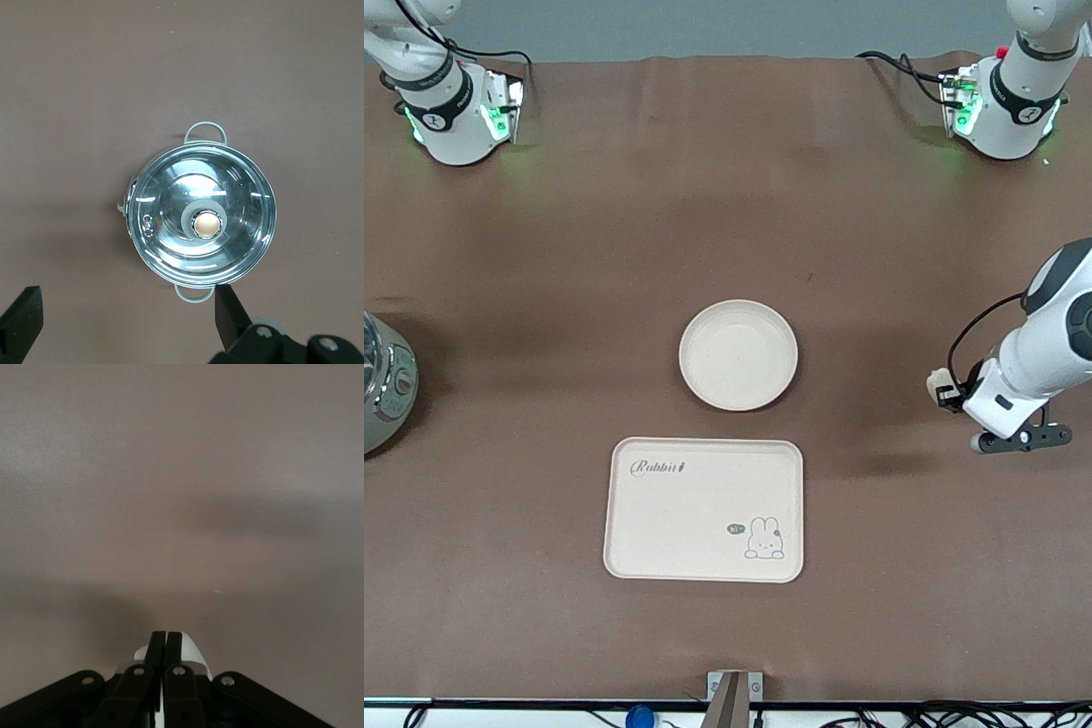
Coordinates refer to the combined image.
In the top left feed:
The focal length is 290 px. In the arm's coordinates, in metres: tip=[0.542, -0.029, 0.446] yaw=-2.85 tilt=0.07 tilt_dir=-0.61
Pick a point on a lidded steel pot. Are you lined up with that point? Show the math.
Lidded steel pot: at (200, 215)
Spot straight below the gripper: (149, 203)
Gap right in the picture ≈ 0.078 m
Gap up in the picture ≈ -0.006 m
Picture right, in the arm's axes = (cos(yaw), sin(yaw)) = (cos(-2.85), sin(-2.85)) = (-0.958, -0.287)
Picture up, in the arm's axes = (-sin(yaw), cos(yaw)) = (0.287, -0.958)
Move = gap right × picture right + gap up × picture up = 0.078 × (-0.958, -0.287) + (-0.006) × (0.287, -0.958) = (-0.076, -0.017) m
Target = tip + move = (0.542, -0.029) + (-0.076, -0.017) = (0.466, -0.046) m
Length of the move = √((-0.076)² + (-0.017)²) = 0.078 m
Lined up (within 0.02 m)? 0.078 ≥ 0.02, so no
